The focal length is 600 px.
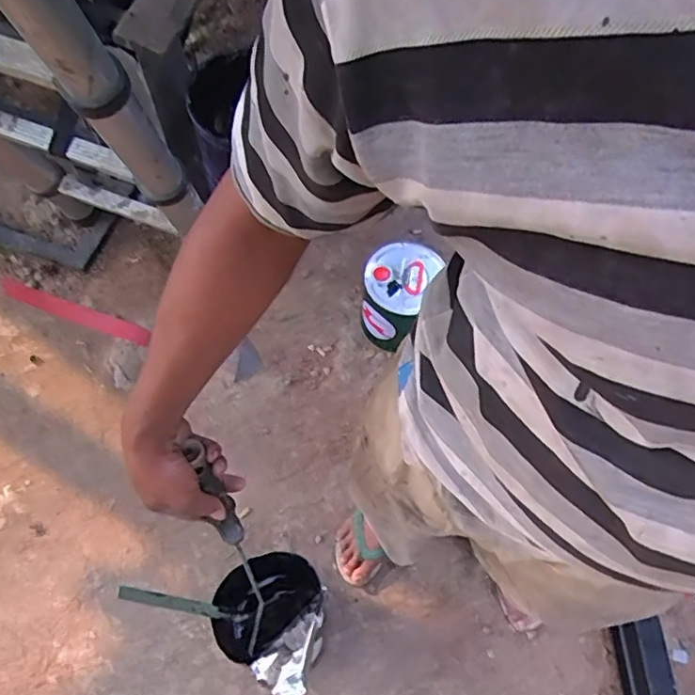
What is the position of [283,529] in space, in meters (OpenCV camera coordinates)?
(-0.137, 0.386, 1.277)

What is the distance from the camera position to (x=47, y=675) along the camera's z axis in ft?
3.76

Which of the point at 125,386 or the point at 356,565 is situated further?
the point at 125,386

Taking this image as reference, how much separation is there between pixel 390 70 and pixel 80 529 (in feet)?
4.19

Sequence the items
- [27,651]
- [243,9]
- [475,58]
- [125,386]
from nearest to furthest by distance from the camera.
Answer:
[475,58], [27,651], [125,386], [243,9]

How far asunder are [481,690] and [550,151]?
124.3 cm

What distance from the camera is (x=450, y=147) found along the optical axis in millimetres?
194

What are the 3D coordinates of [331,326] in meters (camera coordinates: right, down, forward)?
(-0.042, -0.053, 1.520)

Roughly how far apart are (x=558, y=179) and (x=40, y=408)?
4.635ft

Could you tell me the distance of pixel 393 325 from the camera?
1356 millimetres

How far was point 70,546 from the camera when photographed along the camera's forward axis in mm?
1224

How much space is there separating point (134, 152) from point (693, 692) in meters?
1.41

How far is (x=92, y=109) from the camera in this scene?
0.71m

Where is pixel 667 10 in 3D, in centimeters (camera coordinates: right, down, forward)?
(7.6, -8.0, 14.4)

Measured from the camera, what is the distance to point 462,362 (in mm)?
379

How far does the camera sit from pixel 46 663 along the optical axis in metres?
1.16

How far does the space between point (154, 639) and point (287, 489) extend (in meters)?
0.39

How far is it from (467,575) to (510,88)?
1.24 metres

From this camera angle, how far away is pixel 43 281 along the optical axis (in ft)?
4.77

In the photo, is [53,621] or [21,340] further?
[21,340]

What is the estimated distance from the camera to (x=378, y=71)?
193 millimetres

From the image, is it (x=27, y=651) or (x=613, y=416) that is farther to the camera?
(x=27, y=651)

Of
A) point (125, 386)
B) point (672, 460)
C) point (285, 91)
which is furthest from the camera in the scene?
point (125, 386)
